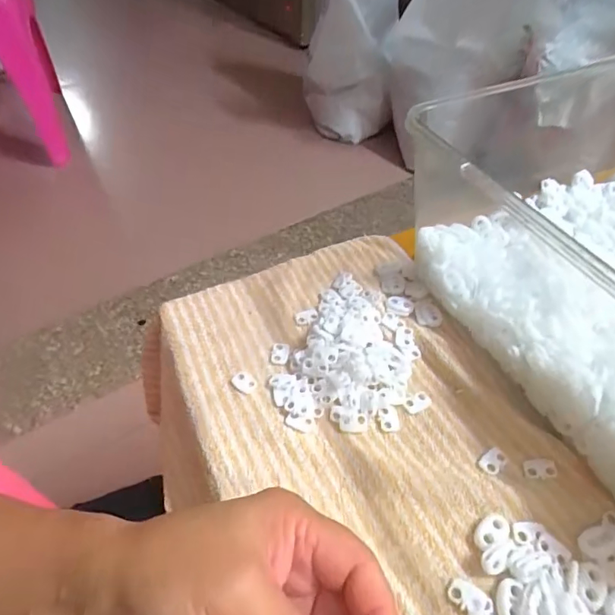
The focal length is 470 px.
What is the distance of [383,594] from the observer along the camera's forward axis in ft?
0.580

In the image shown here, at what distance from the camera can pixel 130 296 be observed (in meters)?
1.095

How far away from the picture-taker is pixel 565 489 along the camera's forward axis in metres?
0.280

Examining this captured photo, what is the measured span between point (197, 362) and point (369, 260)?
0.578 ft

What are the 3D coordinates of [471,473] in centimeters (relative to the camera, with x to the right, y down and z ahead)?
(10.1, 10.2, 28.8)

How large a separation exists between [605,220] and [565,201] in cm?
3.8

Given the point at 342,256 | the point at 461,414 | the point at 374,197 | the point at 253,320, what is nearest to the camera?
the point at 461,414

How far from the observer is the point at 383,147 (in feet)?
6.409

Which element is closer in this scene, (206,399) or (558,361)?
(558,361)

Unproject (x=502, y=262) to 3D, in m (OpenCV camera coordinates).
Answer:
(0.151, -0.035, 0.361)

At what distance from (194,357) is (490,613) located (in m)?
0.242

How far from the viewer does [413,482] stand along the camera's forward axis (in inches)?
11.04

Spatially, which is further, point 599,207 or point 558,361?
point 599,207

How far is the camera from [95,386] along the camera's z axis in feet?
2.982

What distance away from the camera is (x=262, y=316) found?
38.2 cm

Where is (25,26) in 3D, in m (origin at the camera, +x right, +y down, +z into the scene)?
(-0.807, -0.803, 1.334)

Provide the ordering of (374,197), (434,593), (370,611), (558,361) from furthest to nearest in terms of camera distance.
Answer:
(374,197) → (558,361) → (434,593) → (370,611)

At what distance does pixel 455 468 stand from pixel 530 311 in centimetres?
11.9

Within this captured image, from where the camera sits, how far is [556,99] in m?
1.185

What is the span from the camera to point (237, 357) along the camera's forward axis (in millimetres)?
351

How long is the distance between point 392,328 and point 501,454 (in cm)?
11.7

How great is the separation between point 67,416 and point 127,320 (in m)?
0.241

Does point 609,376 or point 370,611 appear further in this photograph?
point 609,376
